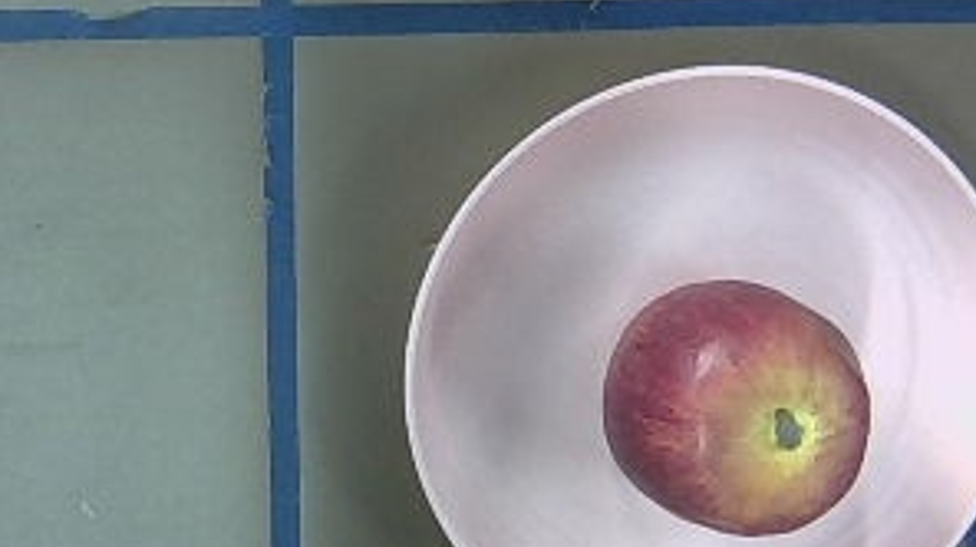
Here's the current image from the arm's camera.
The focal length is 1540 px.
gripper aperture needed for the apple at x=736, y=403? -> The estimated width of the apple at x=736, y=403 is 7.6 cm.
